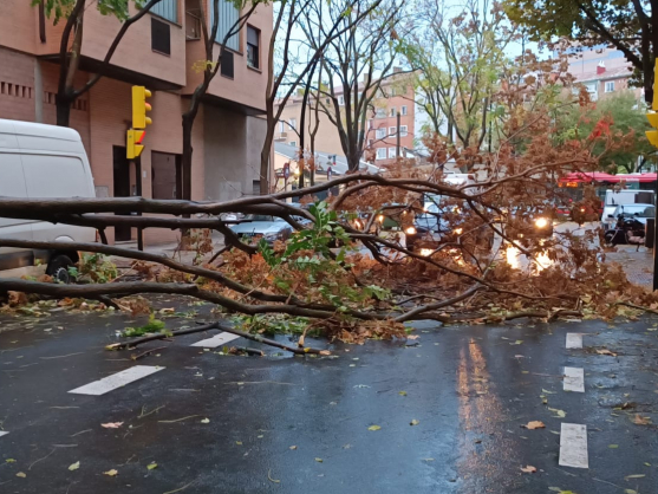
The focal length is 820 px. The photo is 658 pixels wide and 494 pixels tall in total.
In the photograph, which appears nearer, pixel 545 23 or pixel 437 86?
pixel 545 23

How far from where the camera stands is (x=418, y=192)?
11.6m

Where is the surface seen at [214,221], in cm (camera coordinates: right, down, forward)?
(-63, -14, 447)

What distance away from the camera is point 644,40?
62.5 feet

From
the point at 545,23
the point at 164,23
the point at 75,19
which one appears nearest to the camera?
the point at 75,19

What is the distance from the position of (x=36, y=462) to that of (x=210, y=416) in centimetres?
146

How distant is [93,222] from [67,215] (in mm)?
269

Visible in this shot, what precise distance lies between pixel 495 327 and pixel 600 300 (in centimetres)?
220

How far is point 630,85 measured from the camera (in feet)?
72.2

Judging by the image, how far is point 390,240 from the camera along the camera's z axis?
39.2 ft

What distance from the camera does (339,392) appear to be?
6.86 metres

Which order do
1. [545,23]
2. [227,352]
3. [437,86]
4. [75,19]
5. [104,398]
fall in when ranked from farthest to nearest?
[437,86] > [545,23] > [75,19] > [227,352] > [104,398]

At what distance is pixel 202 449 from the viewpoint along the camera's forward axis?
5235mm

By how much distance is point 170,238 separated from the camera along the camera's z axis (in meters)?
26.4

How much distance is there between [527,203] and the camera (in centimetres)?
1223

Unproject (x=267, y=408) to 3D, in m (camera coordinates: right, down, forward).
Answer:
(-0.48, 1.25, 6.29)

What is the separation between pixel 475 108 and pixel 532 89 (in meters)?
24.1

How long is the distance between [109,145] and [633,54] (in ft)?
45.5

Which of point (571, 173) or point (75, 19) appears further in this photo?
point (75, 19)

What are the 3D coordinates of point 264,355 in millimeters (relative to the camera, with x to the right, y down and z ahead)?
(-676, 1120, 8422)

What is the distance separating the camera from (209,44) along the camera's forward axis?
2262cm

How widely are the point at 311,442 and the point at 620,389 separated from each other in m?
3.19

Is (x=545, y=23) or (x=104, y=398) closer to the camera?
(x=104, y=398)
